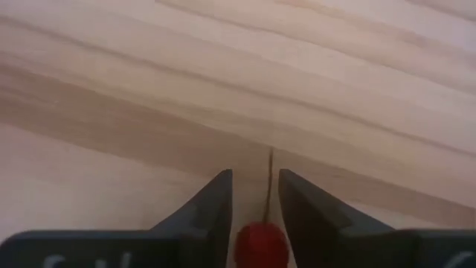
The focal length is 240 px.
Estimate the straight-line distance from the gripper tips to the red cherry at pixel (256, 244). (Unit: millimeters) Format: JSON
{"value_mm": 28}
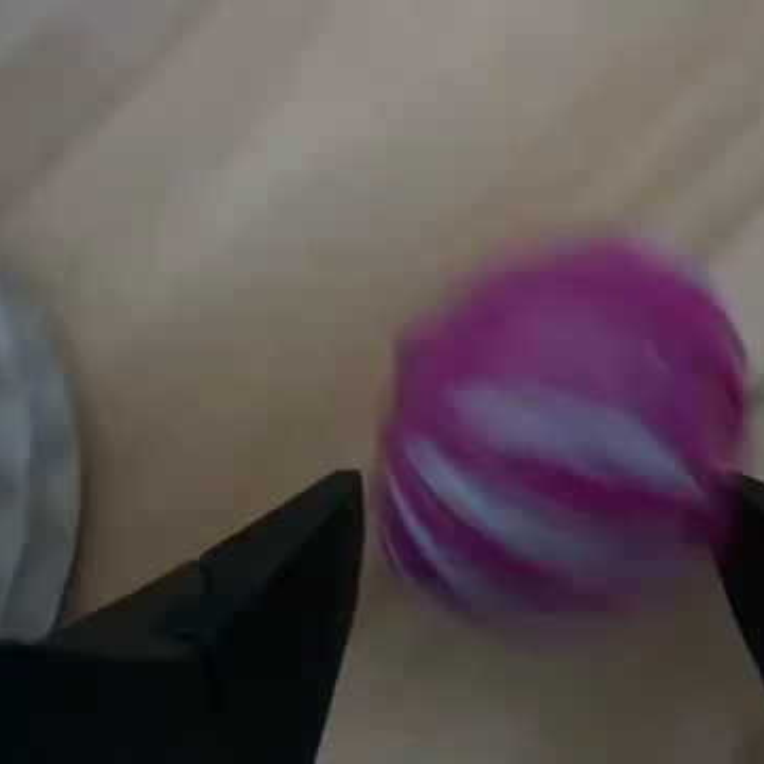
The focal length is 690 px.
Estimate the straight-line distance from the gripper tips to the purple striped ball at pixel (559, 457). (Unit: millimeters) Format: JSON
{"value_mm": 18}
